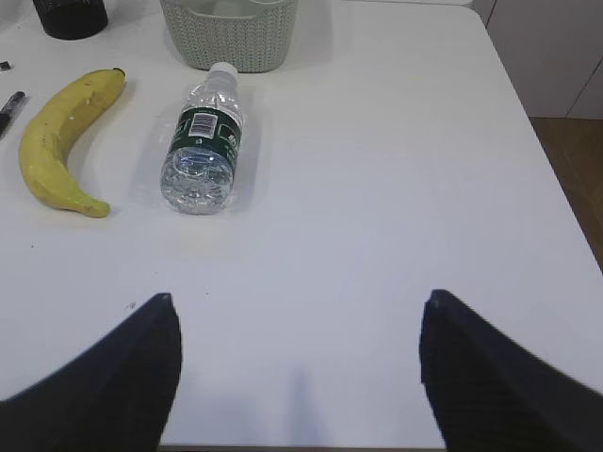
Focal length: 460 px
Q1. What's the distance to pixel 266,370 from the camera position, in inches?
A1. I'd say 13.1in.

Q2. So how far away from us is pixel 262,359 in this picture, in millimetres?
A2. Roughly 337mm from the viewpoint.

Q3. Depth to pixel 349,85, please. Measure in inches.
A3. Pixel 349,85 sits about 21.6in away.

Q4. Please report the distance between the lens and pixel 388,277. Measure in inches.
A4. Maybe 15.1in.

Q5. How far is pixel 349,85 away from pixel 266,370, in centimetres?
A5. Around 34.9cm, point to point.

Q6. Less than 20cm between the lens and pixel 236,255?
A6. Nope.

